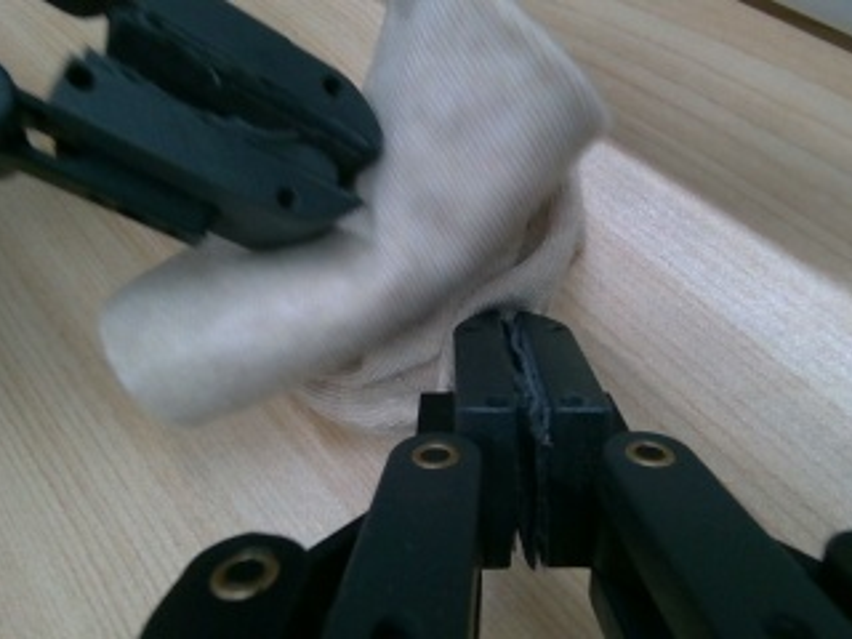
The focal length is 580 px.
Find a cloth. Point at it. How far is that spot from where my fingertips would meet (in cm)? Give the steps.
Where the fingertips would meet: pixel (502, 353), depth ≈ 11.2 cm
Cloth: pixel (318, 318), depth ≈ 8.7 cm
Forward = object depth - fingertip depth = 8.7 - 11.2 = -2.5 cm
Right of the fingertips ≈ -3.0 cm
Down from the fingertips ≈ -0.7 cm
Straight-line distance = √(forward² + right² + down²) = √((-2.5)² + (-3.0)² + (-0.7)²) = 4.0 cm
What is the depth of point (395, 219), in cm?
8.6
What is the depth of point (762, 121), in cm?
12.0
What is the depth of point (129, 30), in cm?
7.7
